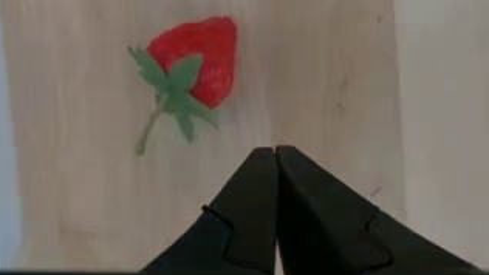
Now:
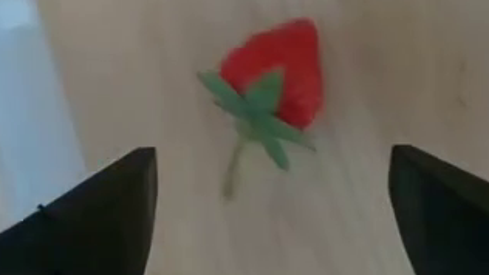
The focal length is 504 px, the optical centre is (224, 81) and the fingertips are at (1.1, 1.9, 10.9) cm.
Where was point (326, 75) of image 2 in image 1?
[238, 65]
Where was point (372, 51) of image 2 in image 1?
[278, 52]
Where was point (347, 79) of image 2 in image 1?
[254, 71]
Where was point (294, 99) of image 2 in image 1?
[208, 84]
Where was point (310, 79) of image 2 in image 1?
[223, 69]
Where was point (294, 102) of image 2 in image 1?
[208, 86]
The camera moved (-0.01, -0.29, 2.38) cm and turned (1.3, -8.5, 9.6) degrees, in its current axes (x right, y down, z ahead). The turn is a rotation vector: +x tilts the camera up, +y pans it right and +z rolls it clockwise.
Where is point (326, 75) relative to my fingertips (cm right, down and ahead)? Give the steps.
In image 1: (238, 65)
Lens distortion: small
Corrected for the turn = (238, 65) rotated by (-1.3, 8.5, -9.6) degrees = (311, 68)
Disparity in x = 311 - 326 = -15 px
Pixels from centre = 311 - 224 = 87 px
Depth = (focal length * move right - pixels from centre * move ahead) / disparity = (504 * (-0.01) - 87 * 2.38) / (-15) = (-5.04 - 207.06) / (-15) = -212.1 / (-15) = 14.1 cm
Right of the camera = (x - centre x) * depth / focal length = (326 - 224) * 14.1 / 504 = 2.9 cm
Down from the camera = (y - centre y) * depth / focal length = (75 - 81) * 14.1 / 504 = -0.2 cm
From the fingertips = (right, down, depth) - fingertips = (2.9, -0.2, 14.1) - (1.1, 1.9, 10.9) = (1.8, -2.1, 3.2) cm
Is that point where the fingertips would close? no
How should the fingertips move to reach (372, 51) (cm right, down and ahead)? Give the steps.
In image 1: (278, 52)
Lens distortion: small
Corrected for the turn = (278, 52) rotated by (-1.3, 8.5, -9.6) degrees = (350, 48)
Disparity in x = 350 - 372 = -22 px
Pixels from centre = 350 - 224 = 126 px
Depth = (focal length * move right - pixels from centre * move ahead) / disparity = (504 * (-0.01) - 126 * 2.38) / (-22) = (-5.04 - 299.88) / (-22) = -304.92 / (-22) = 13.9 cm
Right of the camera = (x - centre x) * depth / focal length = (372 - 224) * 13.9 / 504 = 4.1 cm
Down from the camera = (y - centre y) * depth / focal length = (51 - 81) * 13.9 / 504 = -0.8 cm
From the fingertips = (right, down, depth) - fingertips = (4.1, -0.8, 13.9) - (1.1, 1.9, 10.9) = (3.0, -2.7, 3.0) cm
Is that point where the fingertips would close? no
